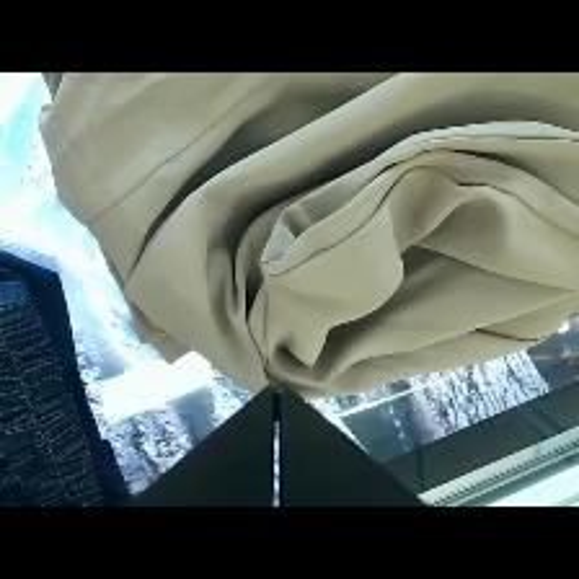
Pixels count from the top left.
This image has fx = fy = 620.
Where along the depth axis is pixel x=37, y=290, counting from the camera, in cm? Roughly 31.3 cm.
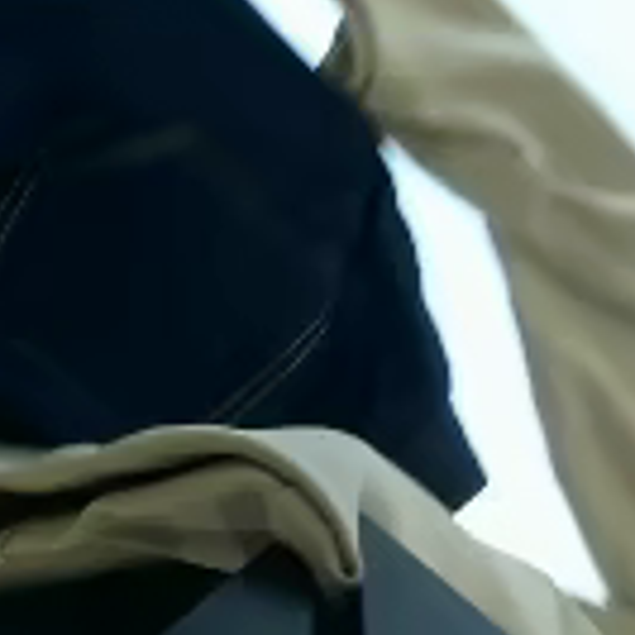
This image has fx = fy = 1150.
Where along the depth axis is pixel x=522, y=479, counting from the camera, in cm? Roughly 51.8 cm.
